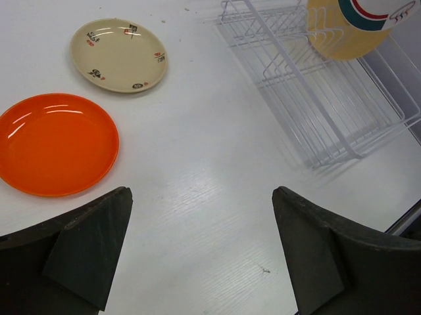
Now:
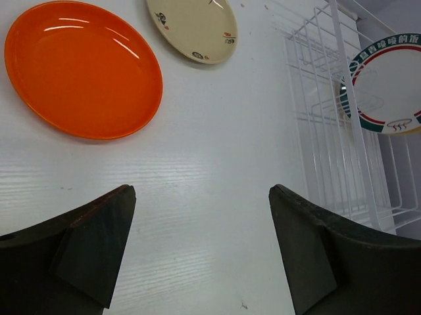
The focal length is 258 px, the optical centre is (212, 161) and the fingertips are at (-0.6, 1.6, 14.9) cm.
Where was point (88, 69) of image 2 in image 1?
[51, 145]
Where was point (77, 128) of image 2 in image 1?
[62, 190]
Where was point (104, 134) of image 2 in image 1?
[84, 184]
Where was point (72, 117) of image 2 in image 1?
[55, 184]
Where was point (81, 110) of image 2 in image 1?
[60, 176]
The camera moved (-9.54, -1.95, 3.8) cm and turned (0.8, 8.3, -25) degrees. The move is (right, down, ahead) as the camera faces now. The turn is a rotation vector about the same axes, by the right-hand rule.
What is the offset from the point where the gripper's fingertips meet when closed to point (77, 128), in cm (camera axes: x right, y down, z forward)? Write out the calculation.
Match in image 1: (62, 190)
Lens distortion: small
With the camera's turn undone = (62, 190) rotated by (-0.8, -8.3, 25) degrees = (9, 115)
Parallax in x = 9 - 77 = -68 px
Pixels from centre = 9 - 212 = -203 px
Depth = (focal length · move right - pixels from centre · move ahead) / parallax = (258 · (-9.54) - (-203) · 3.8) / (-68) = (-2461.32 - (-771.4)) / (-68) = -1689.92 / (-68) = 24.9 cm
Right of the camera ≈ -13.2 cm
Down from the camera ≈ -3.2 cm
From the fingertips = (right, down, depth) - fingertips = (-13.2, -3.2, 24.9) - (-0.6, 1.6, 14.9) = (-12.6, -4.8, 10.0) cm
If I closed now, would that point be between the fingertips? no
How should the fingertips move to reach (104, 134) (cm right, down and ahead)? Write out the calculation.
Match in image 1: (84, 184)
Lens distortion: small
With the camera's turn undone = (84, 184) rotated by (-0.8, -8.3, 25) degrees = (36, 120)
Parallax in x = 36 - 104 = -68 px
Pixels from centre = 36 - 212 = -176 px
Depth = (focal length · move right - pixels from centre · move ahead) / parallax = (258 · (-9.54) - (-176) · 3.8) / (-68) = (-2461.32 - (-668.8)) / (-68) = -1792.52 / (-68) = 26.4 cm
Right of the camera = (x - centre x) · depth / focal length = (104 - 212) · 26.4 / 258 = -11.1 cm
Down from the camera = (y - centre y) · depth / focal length = (134 - 161) · 26.4 / 258 = -2.8 cm
From the fingertips = (right, down, depth) - fingertips = (-11.1, -2.8, 26.4) - (-0.6, 1.6, 14.9) = (-10.5, -4.4, 11.5) cm
If I closed now, would that point be between the fingertips? no
